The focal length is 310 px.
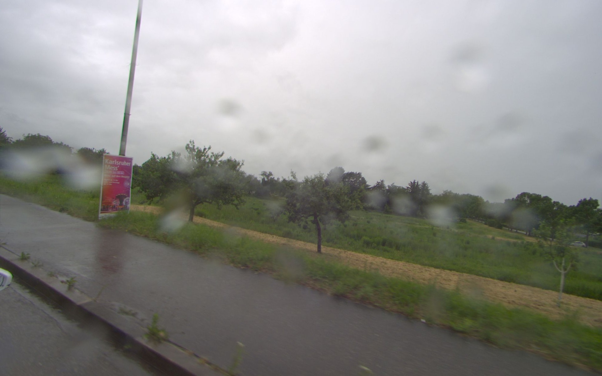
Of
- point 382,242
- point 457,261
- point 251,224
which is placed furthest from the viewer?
point 251,224

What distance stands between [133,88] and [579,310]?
19.5 m

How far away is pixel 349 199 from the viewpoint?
66.2ft

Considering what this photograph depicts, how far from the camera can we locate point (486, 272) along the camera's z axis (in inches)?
950

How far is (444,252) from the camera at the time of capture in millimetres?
32912

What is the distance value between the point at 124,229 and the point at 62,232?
1134 mm

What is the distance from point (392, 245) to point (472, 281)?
13.5 m

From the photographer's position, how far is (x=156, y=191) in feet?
74.5

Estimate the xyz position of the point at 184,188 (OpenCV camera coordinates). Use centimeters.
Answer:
(-848, -57, 2220)

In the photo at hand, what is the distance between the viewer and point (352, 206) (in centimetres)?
1758

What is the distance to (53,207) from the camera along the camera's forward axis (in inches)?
354

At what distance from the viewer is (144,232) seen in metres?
6.83

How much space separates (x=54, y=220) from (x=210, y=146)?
60.6ft

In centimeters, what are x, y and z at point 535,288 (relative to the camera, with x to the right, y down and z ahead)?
(1567, 595, 2075)

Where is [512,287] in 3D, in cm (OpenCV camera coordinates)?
(1287, 539, 1898)

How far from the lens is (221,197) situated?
912 inches

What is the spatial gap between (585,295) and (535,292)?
16.5 feet

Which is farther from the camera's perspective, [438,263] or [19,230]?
[438,263]

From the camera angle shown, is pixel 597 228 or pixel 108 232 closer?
pixel 108 232

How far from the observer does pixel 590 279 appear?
81.0 ft

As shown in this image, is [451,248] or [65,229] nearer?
[65,229]

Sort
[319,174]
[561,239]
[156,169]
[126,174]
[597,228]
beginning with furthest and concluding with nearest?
[597,228]
[156,169]
[319,174]
[561,239]
[126,174]

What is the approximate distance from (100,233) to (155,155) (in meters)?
18.8
